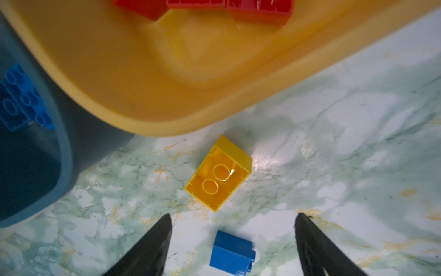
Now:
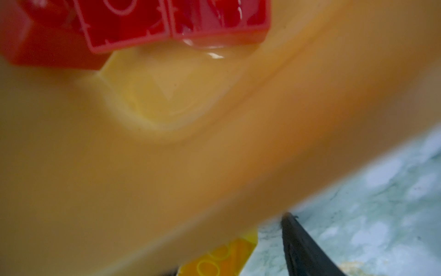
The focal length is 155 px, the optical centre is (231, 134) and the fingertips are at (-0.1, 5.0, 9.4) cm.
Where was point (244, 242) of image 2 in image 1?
[241, 169]
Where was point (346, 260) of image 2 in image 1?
[310, 207]
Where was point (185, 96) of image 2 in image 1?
[217, 55]
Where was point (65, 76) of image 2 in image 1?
[133, 20]
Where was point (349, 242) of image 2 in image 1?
[315, 194]
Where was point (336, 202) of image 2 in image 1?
[311, 161]
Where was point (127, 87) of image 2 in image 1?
[174, 39]
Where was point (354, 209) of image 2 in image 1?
[324, 169]
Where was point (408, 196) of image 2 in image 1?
[364, 165]
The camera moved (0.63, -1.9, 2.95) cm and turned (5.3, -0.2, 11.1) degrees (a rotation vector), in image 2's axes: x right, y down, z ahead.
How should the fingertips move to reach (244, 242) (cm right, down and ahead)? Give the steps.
Match in image 1: (241, 169)
Lens distortion: small
With the camera's turn undone = (241, 169) rotated by (-5.3, 0.2, -11.1) degrees = (250, 182)
Shift in y = 182 − 242 = -60 px
Pixels from centre = 182 − 134 = 48 px
Depth = (focal length × move down − pixels from centre × move ahead) / shift = (155 × (-1.9) − 48 × 2.95) / (-60) = (-294.5 − 141.6) / (-60) = -436.1 / (-60) = 7.3 cm
Right of the camera ≈ 0.6 cm
Down from the camera ≈ 4.7 cm
Offset = (right, down, depth) − fingertips = (0.6, 4.7, 7.3) − (-0.1, 5.0, 9.4) = (0.7, -0.3, -2.1) cm
Would the fingertips close on that exact spot? maybe
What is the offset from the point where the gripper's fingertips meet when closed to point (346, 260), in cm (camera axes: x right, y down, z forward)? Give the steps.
Match in image 1: (310, 207)
Lens distortion: small
With the camera's turn undone = (310, 207) rotated by (-5.3, 0.2, -11.1) degrees = (329, 208)
Shift in y = 208 − 260 = -52 px
Pixels from centre = 208 − 134 = 74 px
Depth = (focal length × move down − pixels from centre × move ahead) / shift = (155 × (-1.9) − 74 × 2.95) / (-52) = (-294.5 − 218.3) / (-52) = -512.8 / (-52) = 9.9 cm
Right of the camera ≈ 7.2 cm
Down from the camera ≈ 7.5 cm
Offset = (right, down, depth) − fingertips = (7.2, 7.5, 9.9) − (-0.1, 5.0, 9.4) = (7.3, 2.5, 0.5) cm
Would the fingertips close on that exact spot? no
